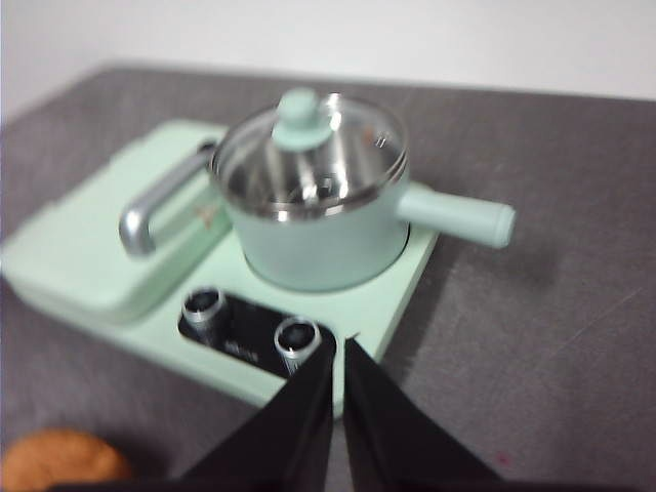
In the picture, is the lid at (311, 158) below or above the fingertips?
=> In the picture, the lid at (311, 158) is above the fingertips.
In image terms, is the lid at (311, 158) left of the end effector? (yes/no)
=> yes
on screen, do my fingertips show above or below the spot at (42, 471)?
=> In the picture, the fingertips are above the spot at (42, 471).
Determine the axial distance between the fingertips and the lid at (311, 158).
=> Around 24.0 cm to go.
